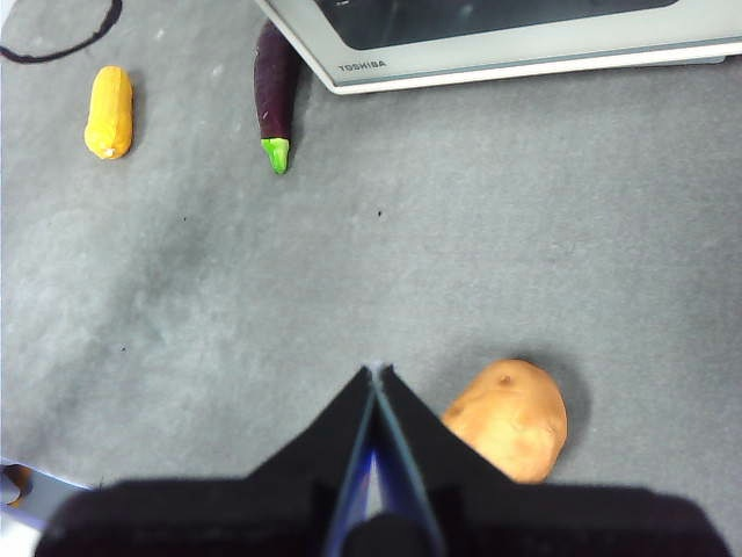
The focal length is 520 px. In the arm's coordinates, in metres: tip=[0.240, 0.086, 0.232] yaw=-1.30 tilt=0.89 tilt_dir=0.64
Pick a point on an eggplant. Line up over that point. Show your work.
Eggplant: at (275, 94)
Where the gripper would land: (506, 454)
Gap right in the image ~ -0.175 m
Gap up in the image ~ 0.312 m
Image right, in the arm's axes = (cos(yaw), sin(yaw)) = (cos(-1.30), sin(-1.30)) = (0.267, -0.964)
Image up, in the arm's axes = (-sin(yaw), cos(yaw)) = (0.964, 0.267)
Move = gap right * image right + gap up * image up = -0.175 * (0.267, -0.964) + 0.312 * (0.964, 0.267) = (0.254, 0.252) m
New position = tip + move = (0.240, 0.086) + (0.254, 0.252) = (0.494, 0.338) m
Length of the move = sqrt(0.254**2 + 0.252**2) = 0.358 m
Lined up to begin with (within 0.02 m)? 0.358 >= 0.02, so no
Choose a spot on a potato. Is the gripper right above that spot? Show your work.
Potato: at (509, 419)
Where the gripper would land: (506, 454)
Gap right in the image ~ 0.004 m
Gap up in the image ~ 0.017 m
Image right, in the arm's axes = (cos(yaw), sin(yaw)) = (cos(-1.30), sin(-1.30)) = (0.267, -0.964)
Image up, in the arm's axes = (-sin(yaw), cos(yaw)) = (0.964, 0.267)
Move = gap right * image right + gap up * image up = 0.004 * (0.267, -0.964) + 0.017 * (0.964, 0.267) = (0.017, 0.001) m
New position = tip + move = (0.240, 0.086) + (0.017, 0.001) = (0.257, 0.087) m
Length of the move = sqrt(0.017**2 + 0.001**2) = 0.017 m
Lined up (within 0.02 m)? 0.017 < 0.02, so yes
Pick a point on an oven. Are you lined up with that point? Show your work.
Oven: at (499, 48)
Where the gripper would land: (506, 454)
Gap right in the image ~ 0.024 m
Gap up in the image ~ 0.259 m
Image right, in the arm's axes = (cos(yaw), sin(yaw)) = (cos(-1.30), sin(-1.30)) = (0.267, -0.964)
Image up, in the arm's axes = (-sin(yaw), cos(yaw)) = (0.964, 0.267)
Move = gap right * image right + gap up * image up = 0.024 * (0.267, -0.964) + 0.259 * (0.964, 0.267) = (0.256, 0.046) m
New position = tip + move = (0.240, 0.086) + (0.256, 0.046) = (0.496, 0.132) m
Length of the move = sqrt(0.256**2 + 0.046**2) = 0.260 m
Lined up (within 0.02 m)? 0.260 >= 0.02, so no
